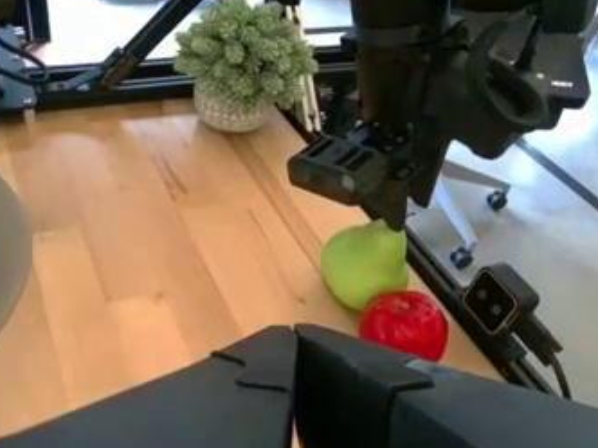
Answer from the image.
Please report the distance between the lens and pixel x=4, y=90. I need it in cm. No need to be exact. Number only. 64
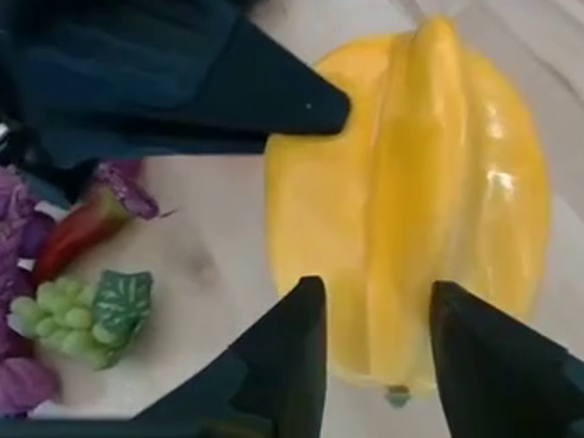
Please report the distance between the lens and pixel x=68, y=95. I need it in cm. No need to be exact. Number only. 13
